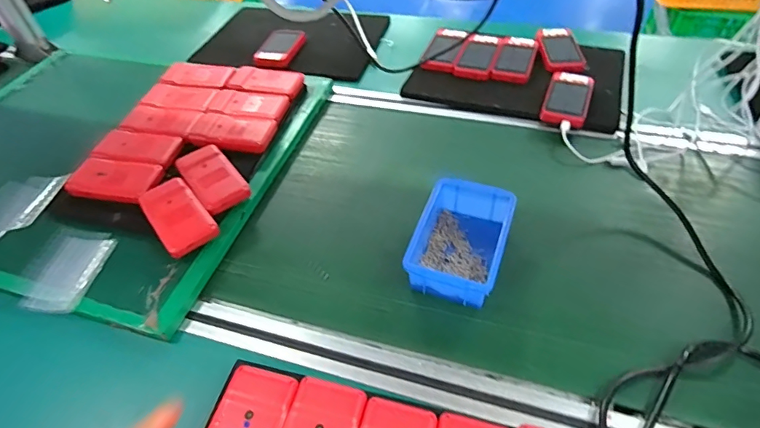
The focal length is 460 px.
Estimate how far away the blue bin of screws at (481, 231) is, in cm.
53.7
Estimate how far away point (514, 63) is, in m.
0.799
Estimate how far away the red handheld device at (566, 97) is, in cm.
71.7
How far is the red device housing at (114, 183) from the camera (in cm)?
62.5
